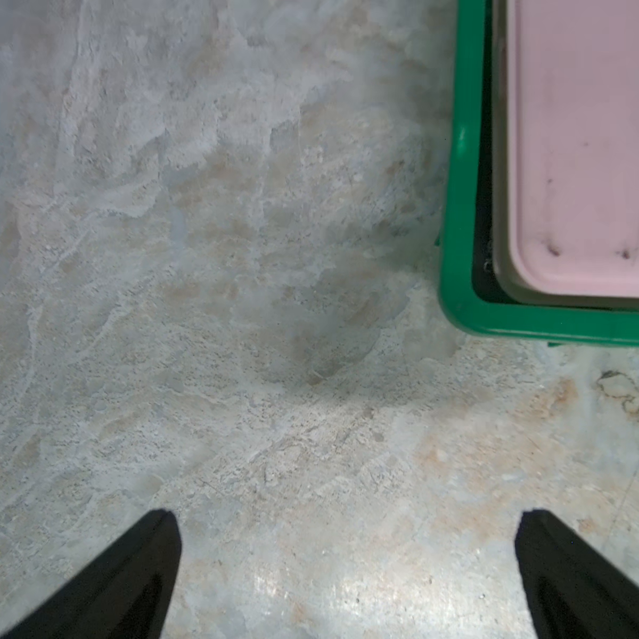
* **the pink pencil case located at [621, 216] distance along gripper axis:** 8.6 cm
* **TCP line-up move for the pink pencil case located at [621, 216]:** right: 11.2 cm, up: 5.8 cm
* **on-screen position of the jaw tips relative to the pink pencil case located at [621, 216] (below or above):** below
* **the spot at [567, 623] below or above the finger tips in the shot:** below
